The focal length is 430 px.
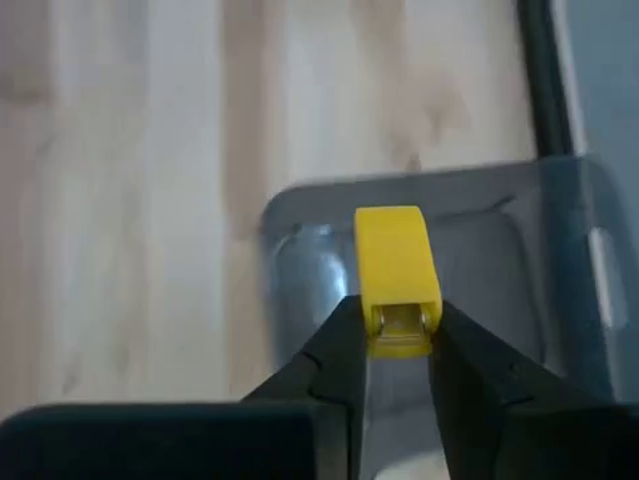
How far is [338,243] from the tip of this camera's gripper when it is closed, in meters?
0.170

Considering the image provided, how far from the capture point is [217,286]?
26.3 centimetres

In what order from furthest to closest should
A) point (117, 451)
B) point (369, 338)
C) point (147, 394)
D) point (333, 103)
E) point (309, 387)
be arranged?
point (333, 103) > point (147, 394) > point (369, 338) > point (309, 387) > point (117, 451)

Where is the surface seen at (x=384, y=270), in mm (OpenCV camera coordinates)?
(15, 7, 98)

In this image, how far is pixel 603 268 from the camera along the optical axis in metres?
0.237

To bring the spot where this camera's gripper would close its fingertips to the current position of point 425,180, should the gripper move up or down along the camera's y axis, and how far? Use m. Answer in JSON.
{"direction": "up", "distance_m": 0.049}

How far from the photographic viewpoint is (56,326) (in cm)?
24.7

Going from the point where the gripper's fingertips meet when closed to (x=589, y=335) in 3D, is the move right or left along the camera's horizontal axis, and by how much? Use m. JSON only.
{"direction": "right", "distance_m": 0.146}

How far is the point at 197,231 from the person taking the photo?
26.7 cm

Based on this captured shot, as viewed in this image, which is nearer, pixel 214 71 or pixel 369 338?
pixel 369 338

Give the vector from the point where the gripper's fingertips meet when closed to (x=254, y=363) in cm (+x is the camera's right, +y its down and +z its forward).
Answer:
(-5.8, 5.3, 15.1)

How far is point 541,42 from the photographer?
31.4cm

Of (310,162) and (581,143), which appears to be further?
(581,143)

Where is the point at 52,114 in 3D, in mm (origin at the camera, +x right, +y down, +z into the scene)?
(-155, -73, 266)

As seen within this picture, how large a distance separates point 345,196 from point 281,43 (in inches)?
5.50

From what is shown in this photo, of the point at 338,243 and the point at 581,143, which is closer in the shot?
the point at 338,243

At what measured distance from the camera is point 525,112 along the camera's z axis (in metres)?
0.317

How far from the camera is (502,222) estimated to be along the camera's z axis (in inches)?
11.68

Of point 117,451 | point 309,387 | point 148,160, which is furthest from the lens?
point 148,160

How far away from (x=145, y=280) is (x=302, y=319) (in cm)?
9.3

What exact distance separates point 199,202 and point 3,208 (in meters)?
0.103

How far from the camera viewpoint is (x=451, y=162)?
301mm

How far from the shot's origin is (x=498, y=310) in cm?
28.6

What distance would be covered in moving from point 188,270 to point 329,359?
0.206 metres

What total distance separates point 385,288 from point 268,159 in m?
0.202

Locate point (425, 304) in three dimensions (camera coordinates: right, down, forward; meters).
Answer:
(0.023, 0.014, 0.093)

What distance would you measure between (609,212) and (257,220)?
0.671 feet
